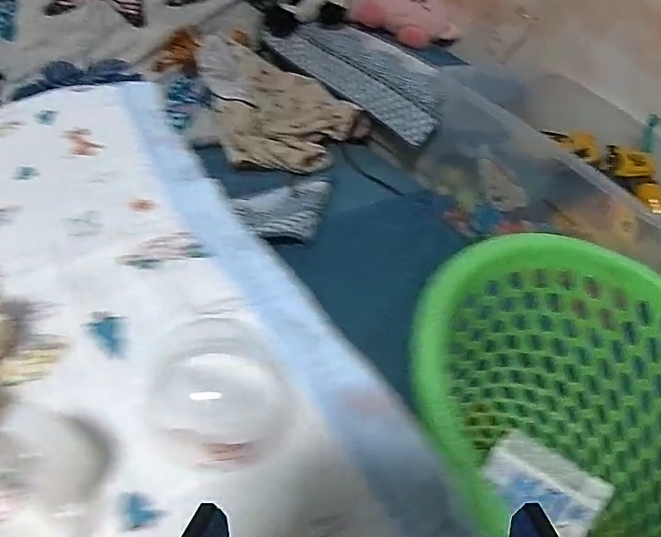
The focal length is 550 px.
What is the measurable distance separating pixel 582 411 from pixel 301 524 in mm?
320

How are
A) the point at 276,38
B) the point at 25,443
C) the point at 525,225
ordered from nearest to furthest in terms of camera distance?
the point at 25,443 < the point at 525,225 < the point at 276,38

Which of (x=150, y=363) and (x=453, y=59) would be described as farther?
(x=453, y=59)

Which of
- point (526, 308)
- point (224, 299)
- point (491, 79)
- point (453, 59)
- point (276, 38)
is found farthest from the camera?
point (276, 38)

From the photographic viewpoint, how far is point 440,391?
237mm

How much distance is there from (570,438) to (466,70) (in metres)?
0.63

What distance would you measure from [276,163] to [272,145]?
1.83 inches

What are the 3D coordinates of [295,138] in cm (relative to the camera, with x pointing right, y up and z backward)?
(-6.7, 24.7, -102.3)

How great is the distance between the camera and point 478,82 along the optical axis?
87.1 centimetres

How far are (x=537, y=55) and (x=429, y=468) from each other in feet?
3.22

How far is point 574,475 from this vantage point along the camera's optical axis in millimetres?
407

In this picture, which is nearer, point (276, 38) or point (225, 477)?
point (225, 477)

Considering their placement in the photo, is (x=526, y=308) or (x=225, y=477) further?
(x=526, y=308)

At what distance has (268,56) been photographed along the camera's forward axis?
48.13 inches

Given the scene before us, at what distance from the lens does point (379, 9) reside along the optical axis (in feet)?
3.57

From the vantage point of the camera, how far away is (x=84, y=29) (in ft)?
3.12

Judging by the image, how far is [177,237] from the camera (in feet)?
1.05

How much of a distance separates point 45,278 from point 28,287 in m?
0.01

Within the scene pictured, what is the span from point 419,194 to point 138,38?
25.47 inches

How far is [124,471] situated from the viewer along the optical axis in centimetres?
20.1

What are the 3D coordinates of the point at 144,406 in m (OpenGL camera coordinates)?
(-0.082, -0.058, -0.227)

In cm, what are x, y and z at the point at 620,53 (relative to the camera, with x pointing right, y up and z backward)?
(49.5, 40.7, -82.7)

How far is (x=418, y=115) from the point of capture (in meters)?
0.96
